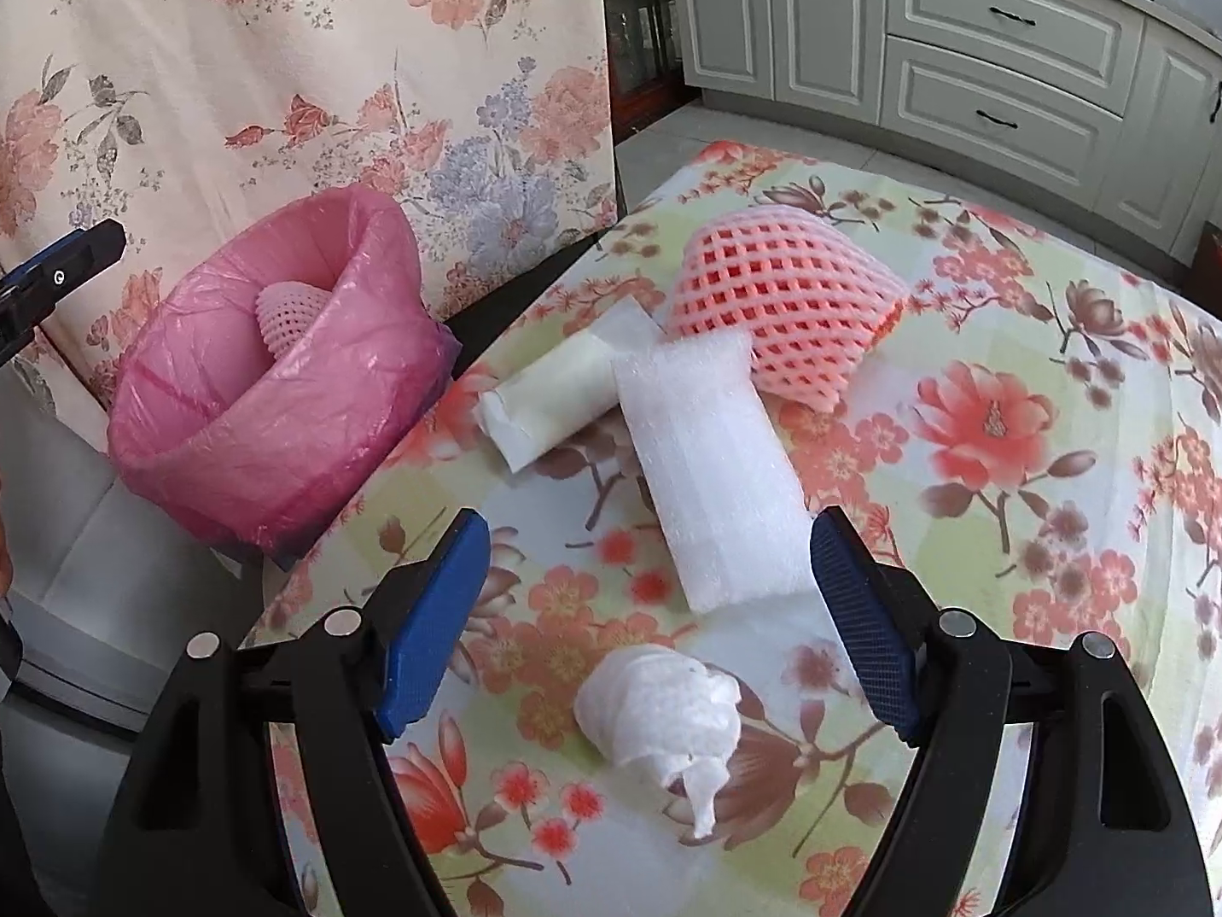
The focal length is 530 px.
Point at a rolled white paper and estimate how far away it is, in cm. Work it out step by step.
Position in the image: (551, 394)
Edge pixels: (491, 439), (657, 327)
Apparent span = √((657 − 491)² + (439 − 327)²) = 200 px
Physical span ≈ 9.1 cm
Depth = focal length × physical span ÷ apparent span = 530 × 9.1 ÷ 200 = 24.1 cm
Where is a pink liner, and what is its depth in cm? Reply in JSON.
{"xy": [246, 436], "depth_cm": 19.2}
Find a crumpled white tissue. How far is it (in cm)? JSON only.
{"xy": [664, 709], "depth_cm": 12.1}
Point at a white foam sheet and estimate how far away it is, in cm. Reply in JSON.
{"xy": [712, 479], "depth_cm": 18.0}
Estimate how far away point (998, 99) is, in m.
1.063
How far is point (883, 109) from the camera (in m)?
1.350
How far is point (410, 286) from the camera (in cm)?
29.3
